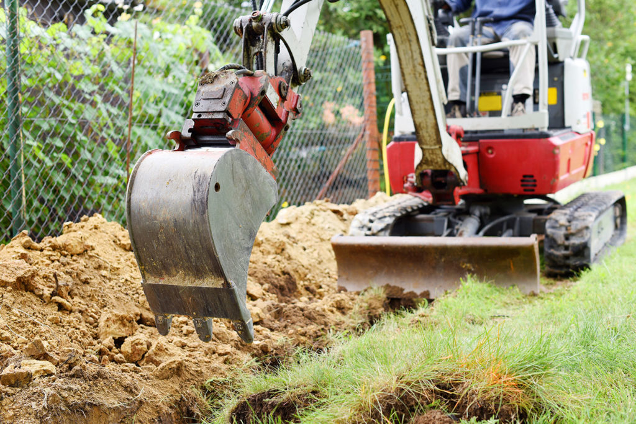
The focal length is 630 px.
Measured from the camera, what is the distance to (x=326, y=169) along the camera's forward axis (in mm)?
7875

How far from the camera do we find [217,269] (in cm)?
227

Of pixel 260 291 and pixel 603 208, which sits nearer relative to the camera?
pixel 260 291

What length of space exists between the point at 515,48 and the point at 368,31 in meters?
3.65

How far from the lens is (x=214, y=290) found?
229cm

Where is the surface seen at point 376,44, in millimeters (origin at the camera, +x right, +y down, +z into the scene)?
(1120, -3199, 11969)

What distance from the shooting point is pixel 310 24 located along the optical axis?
10.4 feet

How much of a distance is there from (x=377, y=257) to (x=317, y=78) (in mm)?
3542

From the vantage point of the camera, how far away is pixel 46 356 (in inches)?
114

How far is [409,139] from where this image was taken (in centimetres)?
538

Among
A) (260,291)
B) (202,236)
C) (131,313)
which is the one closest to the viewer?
(202,236)

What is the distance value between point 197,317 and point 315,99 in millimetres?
5757

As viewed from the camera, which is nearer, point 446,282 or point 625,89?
point 446,282

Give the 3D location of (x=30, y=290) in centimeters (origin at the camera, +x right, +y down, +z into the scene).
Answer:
(-152, 42, 332)

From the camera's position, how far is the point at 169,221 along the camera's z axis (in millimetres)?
2242

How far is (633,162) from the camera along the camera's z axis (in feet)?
64.5

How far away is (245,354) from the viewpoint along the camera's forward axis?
138 inches

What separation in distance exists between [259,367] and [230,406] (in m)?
0.51

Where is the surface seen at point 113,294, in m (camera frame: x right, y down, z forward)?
(-1.20, 0.49, 3.70)

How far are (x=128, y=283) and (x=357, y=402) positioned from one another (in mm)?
1964

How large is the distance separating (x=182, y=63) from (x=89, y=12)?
1.06 m

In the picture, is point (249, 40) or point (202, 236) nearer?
point (202, 236)

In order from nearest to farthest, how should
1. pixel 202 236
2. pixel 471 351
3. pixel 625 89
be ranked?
pixel 202 236, pixel 471 351, pixel 625 89
